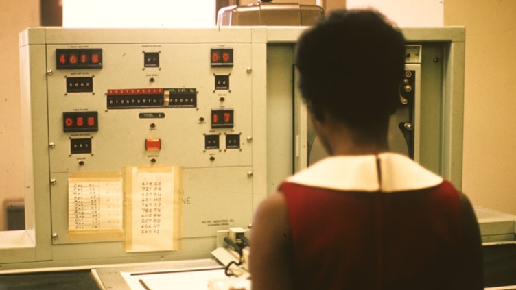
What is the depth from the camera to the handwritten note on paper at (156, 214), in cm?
211.9
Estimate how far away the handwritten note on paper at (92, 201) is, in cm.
208.0
